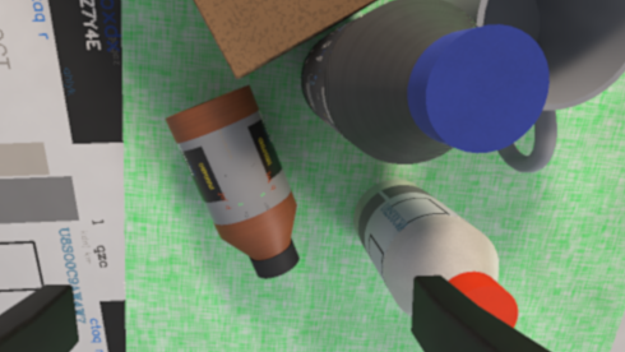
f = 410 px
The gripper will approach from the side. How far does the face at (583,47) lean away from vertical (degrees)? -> around 1°
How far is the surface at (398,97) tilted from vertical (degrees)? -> around 26°
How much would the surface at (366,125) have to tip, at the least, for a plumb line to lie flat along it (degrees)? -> around 26°
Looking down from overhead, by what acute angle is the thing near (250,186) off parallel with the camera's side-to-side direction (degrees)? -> around 70°
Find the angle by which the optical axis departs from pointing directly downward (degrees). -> around 16°
